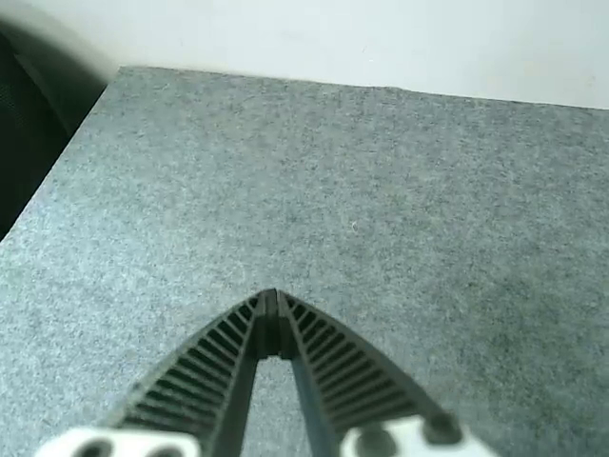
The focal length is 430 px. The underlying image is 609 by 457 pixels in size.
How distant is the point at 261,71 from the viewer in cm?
53.9

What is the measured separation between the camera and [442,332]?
36.2cm

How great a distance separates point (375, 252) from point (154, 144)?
29.7 centimetres

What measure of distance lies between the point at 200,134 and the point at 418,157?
0.254 m

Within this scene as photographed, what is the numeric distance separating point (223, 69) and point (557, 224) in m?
0.422

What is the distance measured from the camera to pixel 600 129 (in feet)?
1.422

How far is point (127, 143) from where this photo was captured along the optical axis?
0.523 meters

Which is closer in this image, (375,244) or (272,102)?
(375,244)

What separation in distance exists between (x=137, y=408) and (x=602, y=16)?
1.517 feet

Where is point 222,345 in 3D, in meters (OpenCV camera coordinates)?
(-0.020, 0.029, 0.108)

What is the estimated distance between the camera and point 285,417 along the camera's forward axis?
34.8cm

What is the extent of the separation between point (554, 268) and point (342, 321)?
189mm

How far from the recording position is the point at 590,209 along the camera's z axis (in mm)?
394

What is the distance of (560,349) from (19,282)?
512mm

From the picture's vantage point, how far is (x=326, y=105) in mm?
505

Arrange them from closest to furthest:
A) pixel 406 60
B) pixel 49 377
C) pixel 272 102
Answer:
1. pixel 49 377
2. pixel 406 60
3. pixel 272 102

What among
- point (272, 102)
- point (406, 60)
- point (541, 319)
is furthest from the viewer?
point (272, 102)

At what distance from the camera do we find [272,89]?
1.739ft

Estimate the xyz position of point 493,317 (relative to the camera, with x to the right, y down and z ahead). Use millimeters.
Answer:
(160, 74, 362)

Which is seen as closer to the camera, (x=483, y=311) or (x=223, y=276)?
(x=483, y=311)

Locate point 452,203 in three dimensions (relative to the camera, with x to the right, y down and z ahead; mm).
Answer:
(146, -26, 419)

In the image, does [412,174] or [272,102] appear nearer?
[412,174]

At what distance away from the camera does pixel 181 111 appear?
0.535m
